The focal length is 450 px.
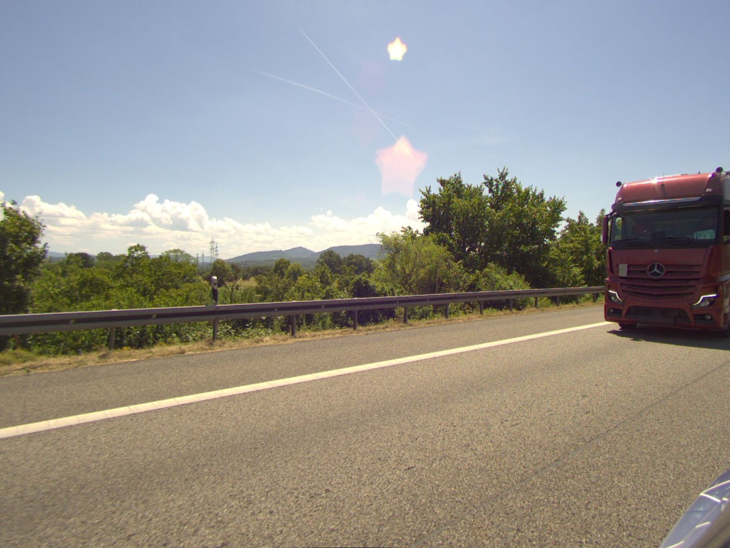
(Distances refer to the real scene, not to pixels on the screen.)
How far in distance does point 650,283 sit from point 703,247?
135cm

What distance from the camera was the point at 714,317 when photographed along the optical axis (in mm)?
10367

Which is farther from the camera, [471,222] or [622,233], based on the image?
[471,222]

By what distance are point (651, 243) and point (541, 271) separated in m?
17.8

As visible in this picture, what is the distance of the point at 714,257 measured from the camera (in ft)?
34.0

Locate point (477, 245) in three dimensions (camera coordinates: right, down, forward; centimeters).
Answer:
(660, -164, 2682)

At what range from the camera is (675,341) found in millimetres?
9840

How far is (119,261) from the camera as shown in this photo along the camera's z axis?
12.9 meters

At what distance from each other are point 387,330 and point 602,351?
4.77 metres

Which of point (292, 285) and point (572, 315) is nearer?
point (572, 315)

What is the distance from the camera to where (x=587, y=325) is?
1260 centimetres

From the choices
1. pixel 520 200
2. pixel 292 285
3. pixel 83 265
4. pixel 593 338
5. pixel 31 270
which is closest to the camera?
pixel 593 338

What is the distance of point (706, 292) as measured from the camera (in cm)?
1045

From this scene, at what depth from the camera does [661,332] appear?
36.8ft

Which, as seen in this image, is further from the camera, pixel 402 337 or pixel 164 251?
pixel 164 251

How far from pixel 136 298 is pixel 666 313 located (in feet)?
43.3

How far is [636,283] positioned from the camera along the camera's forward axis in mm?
11507

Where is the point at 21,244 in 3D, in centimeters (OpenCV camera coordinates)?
(-820, -67, 1057)

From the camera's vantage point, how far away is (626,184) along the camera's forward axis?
12138 mm

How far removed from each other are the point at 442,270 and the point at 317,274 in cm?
642

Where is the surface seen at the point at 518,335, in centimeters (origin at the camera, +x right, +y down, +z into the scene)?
(348, 135, 1040)

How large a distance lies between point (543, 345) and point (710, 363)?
2.62 meters

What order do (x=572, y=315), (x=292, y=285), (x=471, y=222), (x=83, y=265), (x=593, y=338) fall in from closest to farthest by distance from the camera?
(x=593, y=338), (x=83, y=265), (x=572, y=315), (x=292, y=285), (x=471, y=222)
